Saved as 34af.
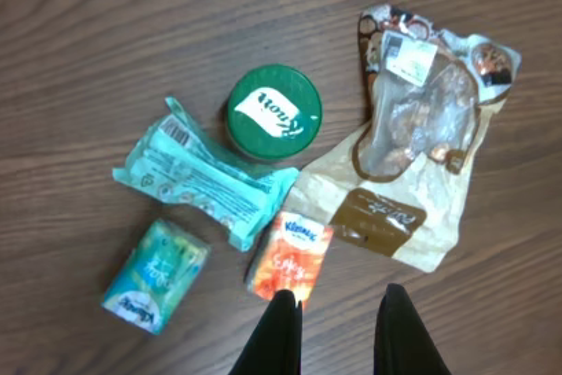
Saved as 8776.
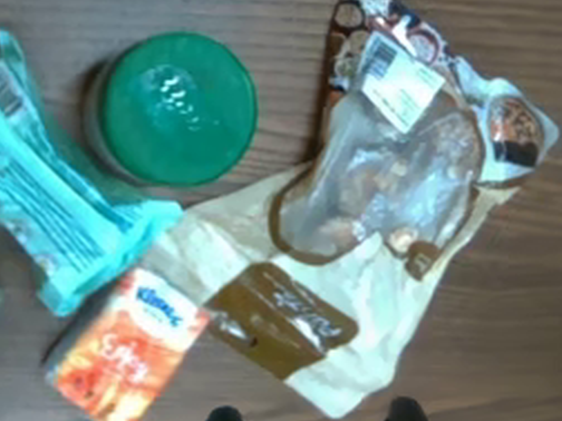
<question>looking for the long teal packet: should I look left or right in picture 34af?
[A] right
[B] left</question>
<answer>[B] left</answer>
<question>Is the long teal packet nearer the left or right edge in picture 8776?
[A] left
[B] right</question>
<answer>[A] left</answer>
